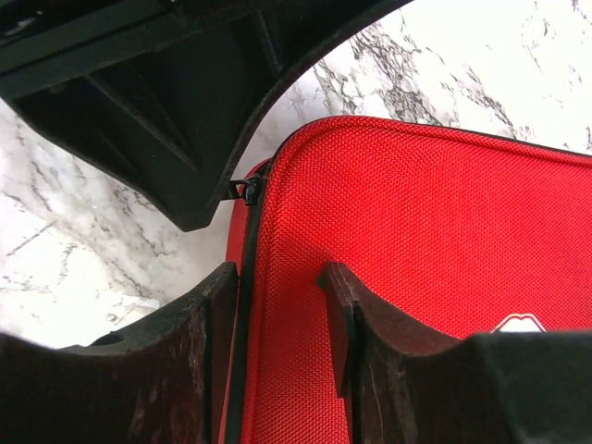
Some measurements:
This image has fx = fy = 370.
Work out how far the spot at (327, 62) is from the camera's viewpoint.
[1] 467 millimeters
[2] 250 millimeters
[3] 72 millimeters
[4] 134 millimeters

2

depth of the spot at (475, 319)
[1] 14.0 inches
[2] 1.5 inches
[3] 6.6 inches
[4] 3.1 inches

3

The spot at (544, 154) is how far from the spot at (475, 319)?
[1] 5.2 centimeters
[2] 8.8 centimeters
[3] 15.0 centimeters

2

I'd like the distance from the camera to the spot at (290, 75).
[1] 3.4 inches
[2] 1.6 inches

1

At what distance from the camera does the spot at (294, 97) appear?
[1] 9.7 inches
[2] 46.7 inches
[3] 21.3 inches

1

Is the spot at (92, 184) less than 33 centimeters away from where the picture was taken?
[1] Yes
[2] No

1

